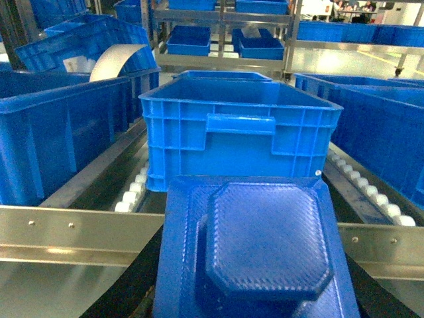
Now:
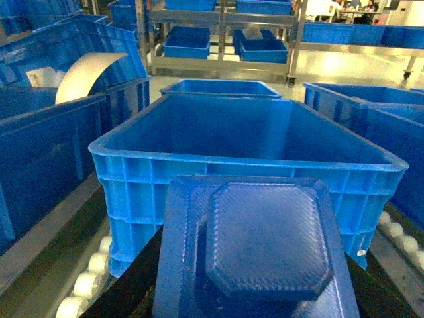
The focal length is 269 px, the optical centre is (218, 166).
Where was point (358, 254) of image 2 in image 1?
[316, 174]
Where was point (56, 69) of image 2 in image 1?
[87, 58]
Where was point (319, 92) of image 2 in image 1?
[306, 80]
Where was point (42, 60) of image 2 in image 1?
[76, 50]
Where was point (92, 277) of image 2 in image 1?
[134, 194]
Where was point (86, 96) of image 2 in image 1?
[115, 77]
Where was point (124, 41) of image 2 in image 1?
[139, 36]
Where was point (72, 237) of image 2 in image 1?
[114, 175]
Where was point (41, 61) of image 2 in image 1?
[75, 51]
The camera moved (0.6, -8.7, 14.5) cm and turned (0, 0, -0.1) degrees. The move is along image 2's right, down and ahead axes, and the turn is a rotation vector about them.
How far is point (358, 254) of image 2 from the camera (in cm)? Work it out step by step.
In image 1: (316, 174)
Lens distortion: small
Corrected for the turn = (316, 174) rotated by (0, 0, 0.1) degrees = (316, 174)
Shift in y = 174 - 254 = -80 px
Pixels from centre = 174 - 166 = 8 px
Depth = (focal length * move down - pixels from centre * move ahead) / shift = (269 * (-8.7) - 8 * 14.5) / (-80) = (-2340.3 - 116) / (-80) = -2456.3 / (-80) = 30.7 cm
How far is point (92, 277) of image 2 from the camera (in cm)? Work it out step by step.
In image 1: (134, 194)
Lens distortion: small
Corrected for the turn = (134, 194) rotated by (0, 0, 0.1) degrees = (134, 194)
Shift in y = 194 - 277 = -83 px
Pixels from centre = 194 - 166 = 28 px
Depth = (focal length * move down - pixels from centre * move ahead) / shift = (269 * (-8.7) - 28 * 14.5) / (-83) = (-2340.3 - 406) / (-83) = -2746.3 / (-83) = 33.1 cm
